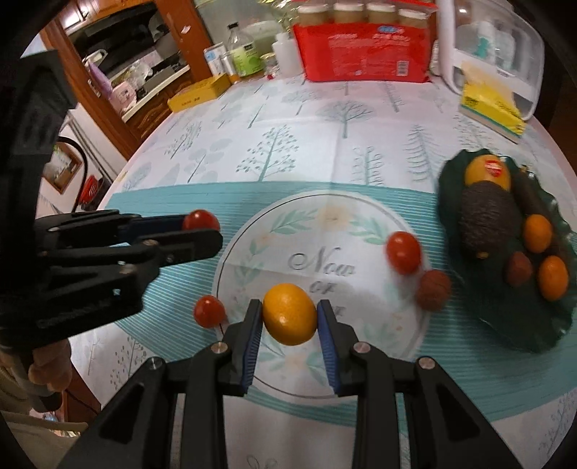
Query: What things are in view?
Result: Fruit, tomatoes, a bowl, a round mat, a table, bottles and a gripper
Query: Depth reading at the desk near (x=360, y=126)? Report lengths in inches. Round it. Say it as you would aloud.
Result: eleven inches
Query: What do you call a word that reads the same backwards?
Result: A palindrome
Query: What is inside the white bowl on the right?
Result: The bowl is dark green; it holds fruit
Query: Under 2 inches from the camera, the yellow citrus near (x=289, y=314)? Yes or no?
Result: no
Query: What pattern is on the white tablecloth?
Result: Grey trees and leafy plants
